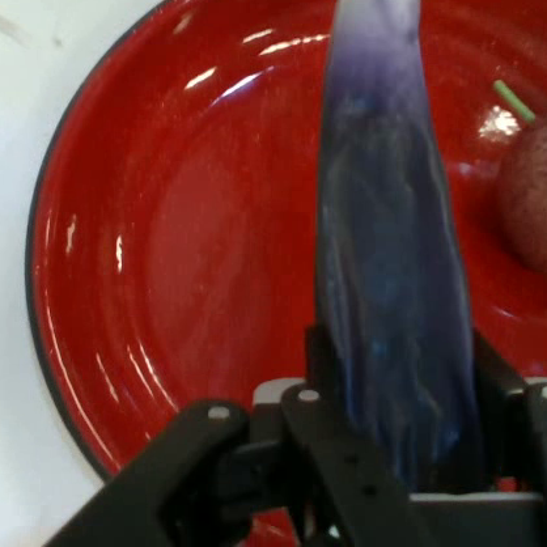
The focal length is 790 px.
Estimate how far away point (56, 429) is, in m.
0.291
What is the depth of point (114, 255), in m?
0.301
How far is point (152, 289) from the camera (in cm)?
30.1
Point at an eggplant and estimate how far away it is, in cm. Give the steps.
Pixel: (394, 310)
Opposite edges: (319, 220), (449, 206)
Span in the image = sqrt((449 - 319)**2 + (220 - 206)**2) = 131 px
Physical span ~ 2.8 cm
Depth = focal length * physical span / span in the image = 790 * 2.8 / 131 = 16.9 cm
